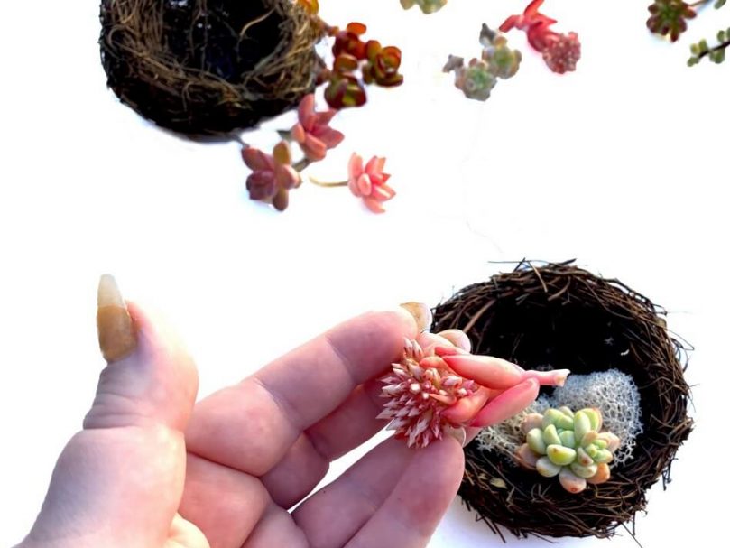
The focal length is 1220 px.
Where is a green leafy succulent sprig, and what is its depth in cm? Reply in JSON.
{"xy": [485, 66], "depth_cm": 50.6}
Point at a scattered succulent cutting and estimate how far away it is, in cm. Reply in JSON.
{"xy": [455, 391], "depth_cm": 35.3}
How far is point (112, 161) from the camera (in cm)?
50.2
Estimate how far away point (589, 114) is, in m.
0.525
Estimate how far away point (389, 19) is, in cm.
53.5
